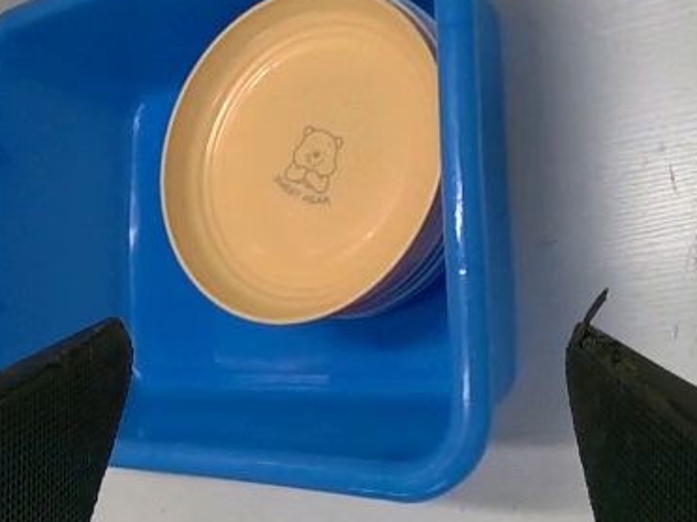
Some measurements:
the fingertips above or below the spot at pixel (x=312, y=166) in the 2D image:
below
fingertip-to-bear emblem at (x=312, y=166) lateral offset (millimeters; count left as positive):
34
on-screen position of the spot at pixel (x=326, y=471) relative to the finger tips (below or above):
below
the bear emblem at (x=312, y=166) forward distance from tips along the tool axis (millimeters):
236
